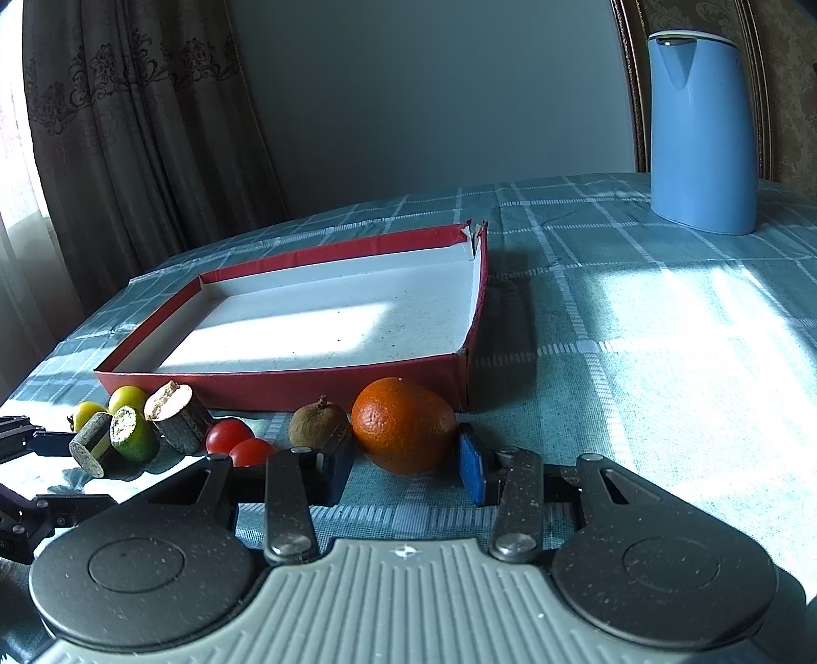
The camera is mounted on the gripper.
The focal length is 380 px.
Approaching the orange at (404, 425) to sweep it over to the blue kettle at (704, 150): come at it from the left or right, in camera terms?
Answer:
left
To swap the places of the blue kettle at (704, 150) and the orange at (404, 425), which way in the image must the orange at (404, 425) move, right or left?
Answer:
right
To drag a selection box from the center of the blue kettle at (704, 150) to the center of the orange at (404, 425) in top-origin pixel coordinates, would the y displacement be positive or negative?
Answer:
positive
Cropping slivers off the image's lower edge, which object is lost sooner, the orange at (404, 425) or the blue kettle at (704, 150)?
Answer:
the orange
